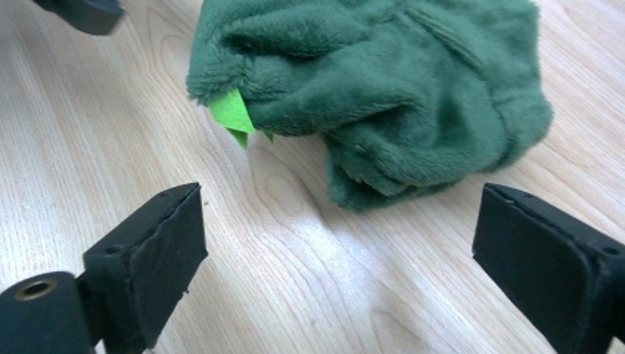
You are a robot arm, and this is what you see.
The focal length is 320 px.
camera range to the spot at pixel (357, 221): 15.1 cm
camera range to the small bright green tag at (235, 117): 11.1 cm
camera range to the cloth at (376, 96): 11.1 cm
